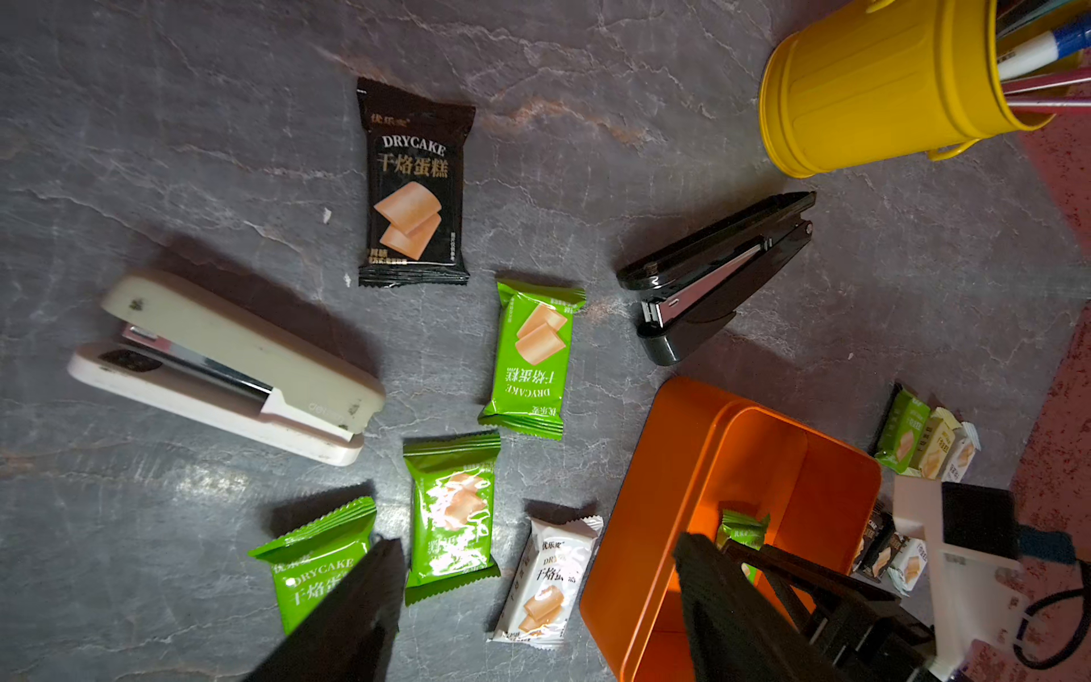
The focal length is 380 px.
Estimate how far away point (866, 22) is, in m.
0.206
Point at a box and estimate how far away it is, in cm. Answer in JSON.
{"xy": [643, 501], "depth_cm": 25.0}
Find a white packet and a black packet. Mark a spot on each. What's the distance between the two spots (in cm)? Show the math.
White packet: pixel (544, 583), depth ≈ 24.2 cm
Black packet: pixel (413, 188), depth ≈ 18.0 cm
Gap across the image ≈ 21.9 cm
Depth gap = 24.2 - 18.0 = 6.2 cm
Distance = sqrt(gap across the image^2 + depth gap^2) = sqrt(21.9^2 + 6.2^2) = 22.8 cm
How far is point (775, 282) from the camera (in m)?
0.301
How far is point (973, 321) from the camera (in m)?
0.429
